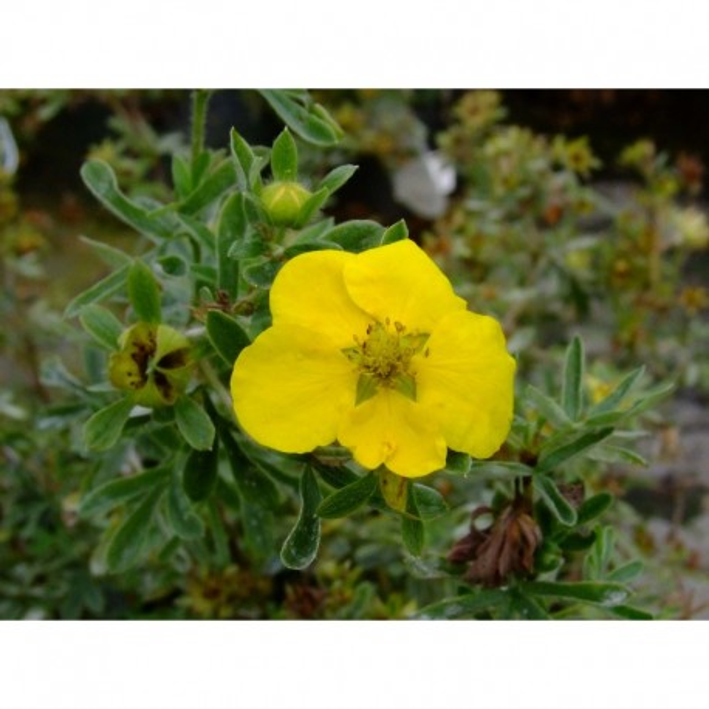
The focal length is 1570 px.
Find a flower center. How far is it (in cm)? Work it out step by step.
Location: (386, 359)
Opposite edges: (359, 403), (403, 325)
Span in the image = sqrt((403 - 359)**2 + (403 - 325)**2) = 90 px
Real span ~ 1.0 cm
Distance from the camera = focal length * real span / span in the image = 1570 * 1.0 / 90 = 17.4 cm
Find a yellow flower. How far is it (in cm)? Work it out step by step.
Location: (373, 364)
Opposite edges: (253, 342), (510, 389)
Span in the image = sqrt((510 - 253)**2 + (389 - 342)**2) = 261 px
Real span ~ 3.0 cm
Distance from the camera = focal length * real span / span in the image = 1570 * 3.0 / 261 = 18.0 cm
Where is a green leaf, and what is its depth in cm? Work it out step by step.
Location: (579, 592)
Opposite edges: (520, 587), (629, 595)
Span in the image = sqrt((629 - 520)**2 + (595 - 587)**2) = 109 px
Real span ~ 1.4 cm
Distance from the camera = focal length * real span / span in the image = 1570 * 1.4 / 109 = 20.2 cm
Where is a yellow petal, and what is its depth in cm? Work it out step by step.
Location: (468, 383)
Opposite edges: (457, 313), (479, 457)
Span in the image = sqrt((479 - 457)**2 + (457 - 313)**2) = 146 px
Real span ~ 1.7 cm
Distance from the camera = focal length * real span / span in the image = 1570 * 1.7 / 146 = 18.3 cm
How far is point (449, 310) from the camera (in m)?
0.18
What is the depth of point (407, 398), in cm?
18.3
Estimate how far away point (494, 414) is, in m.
0.18
